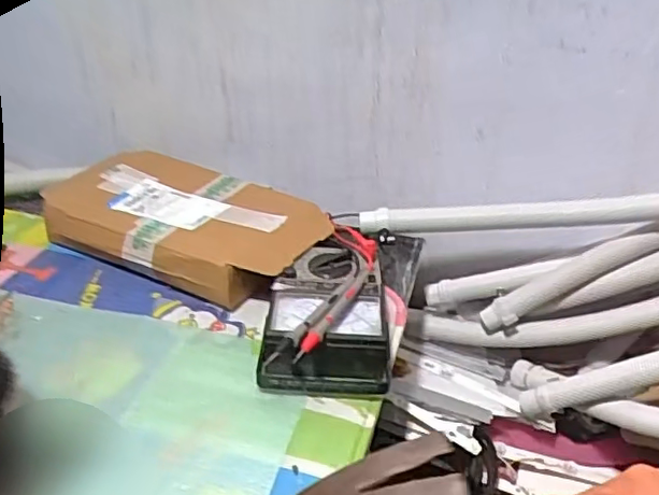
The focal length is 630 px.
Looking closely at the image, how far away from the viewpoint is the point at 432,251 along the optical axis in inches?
33.32

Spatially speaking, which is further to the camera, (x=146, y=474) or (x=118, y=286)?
(x=118, y=286)

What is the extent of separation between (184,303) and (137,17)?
14.74 inches

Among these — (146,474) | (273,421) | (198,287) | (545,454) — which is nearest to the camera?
(146,474)

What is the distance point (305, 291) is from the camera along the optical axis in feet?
2.021

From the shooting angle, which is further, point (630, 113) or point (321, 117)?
point (321, 117)

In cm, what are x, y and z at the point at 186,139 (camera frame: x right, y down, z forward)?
(-19.9, -15.1, 88.3)

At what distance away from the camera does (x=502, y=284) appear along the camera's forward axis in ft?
2.765

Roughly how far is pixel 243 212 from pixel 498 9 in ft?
1.224

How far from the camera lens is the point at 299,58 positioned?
79.2cm

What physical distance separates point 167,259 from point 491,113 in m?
0.428

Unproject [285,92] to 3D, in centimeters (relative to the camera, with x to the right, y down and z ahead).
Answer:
(-5.7, -20.1, 82.2)

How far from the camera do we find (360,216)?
787 mm

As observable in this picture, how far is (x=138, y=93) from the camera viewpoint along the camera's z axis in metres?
0.839

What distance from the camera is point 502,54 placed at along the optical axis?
0.744 meters

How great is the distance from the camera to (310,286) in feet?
2.036

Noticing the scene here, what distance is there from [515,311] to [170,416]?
1.558ft

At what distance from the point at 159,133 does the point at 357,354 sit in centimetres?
48.7

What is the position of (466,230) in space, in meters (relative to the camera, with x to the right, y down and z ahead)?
(0.168, -0.021, 0.781)

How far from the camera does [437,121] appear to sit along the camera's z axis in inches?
31.73

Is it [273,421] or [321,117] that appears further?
[321,117]

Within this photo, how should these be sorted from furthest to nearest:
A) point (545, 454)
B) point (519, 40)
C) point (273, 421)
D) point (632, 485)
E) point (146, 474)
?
1. point (545, 454)
2. point (519, 40)
3. point (273, 421)
4. point (146, 474)
5. point (632, 485)

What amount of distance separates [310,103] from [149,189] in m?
0.233
